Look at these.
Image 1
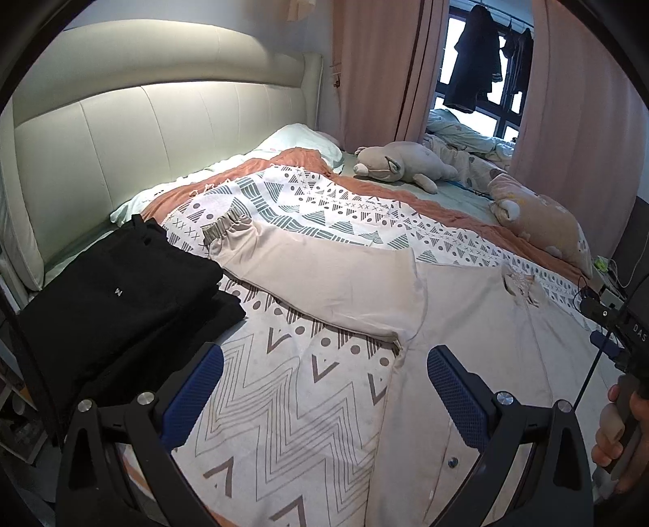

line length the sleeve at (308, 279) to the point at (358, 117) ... 54 inches
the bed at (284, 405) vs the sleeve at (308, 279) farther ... The sleeve
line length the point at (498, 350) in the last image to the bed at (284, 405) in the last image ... 14 inches
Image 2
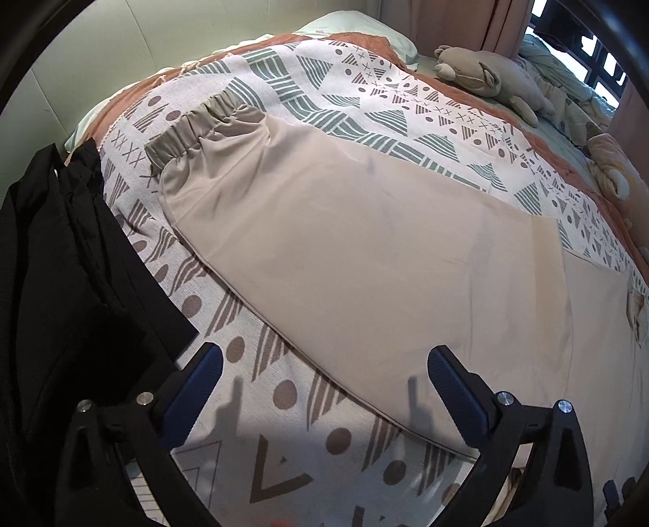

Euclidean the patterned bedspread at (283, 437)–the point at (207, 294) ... 4 inches
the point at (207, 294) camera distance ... 6 inches
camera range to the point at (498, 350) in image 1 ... 14 inches
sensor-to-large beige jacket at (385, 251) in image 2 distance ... 7 inches
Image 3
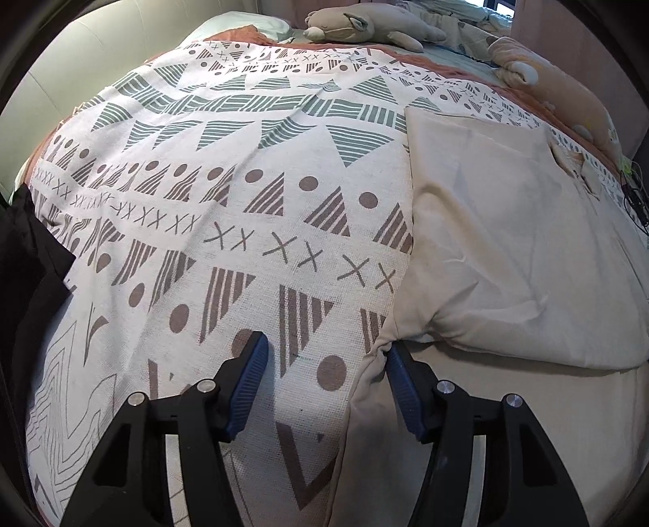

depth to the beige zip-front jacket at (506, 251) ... 6 inches
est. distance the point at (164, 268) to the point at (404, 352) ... 6 inches
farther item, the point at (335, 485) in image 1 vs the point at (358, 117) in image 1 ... The point at (358, 117) in image 1
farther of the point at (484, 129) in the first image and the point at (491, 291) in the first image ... The point at (484, 129) in the first image
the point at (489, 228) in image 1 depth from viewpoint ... 32 inches
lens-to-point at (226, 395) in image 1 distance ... 10 inches
